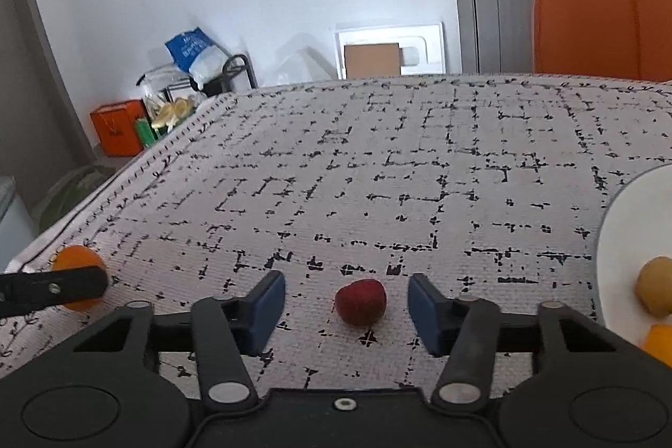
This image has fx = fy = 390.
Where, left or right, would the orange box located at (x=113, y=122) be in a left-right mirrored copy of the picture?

Right.

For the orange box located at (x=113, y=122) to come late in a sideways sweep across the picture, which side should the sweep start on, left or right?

Right.

